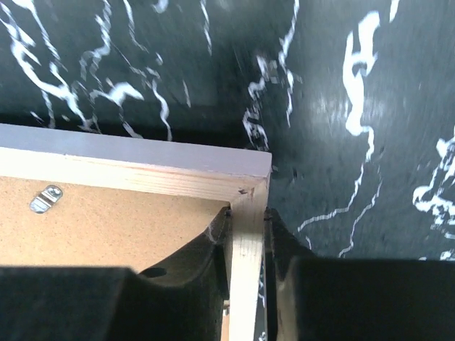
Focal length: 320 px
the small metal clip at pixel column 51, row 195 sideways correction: 10.9 centimeters left
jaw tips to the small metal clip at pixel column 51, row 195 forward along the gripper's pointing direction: 2.0 centimeters
